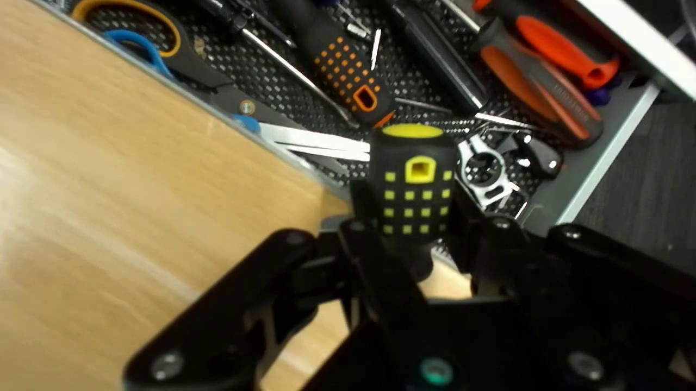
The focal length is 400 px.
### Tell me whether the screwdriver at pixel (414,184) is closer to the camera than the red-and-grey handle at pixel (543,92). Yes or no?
Yes

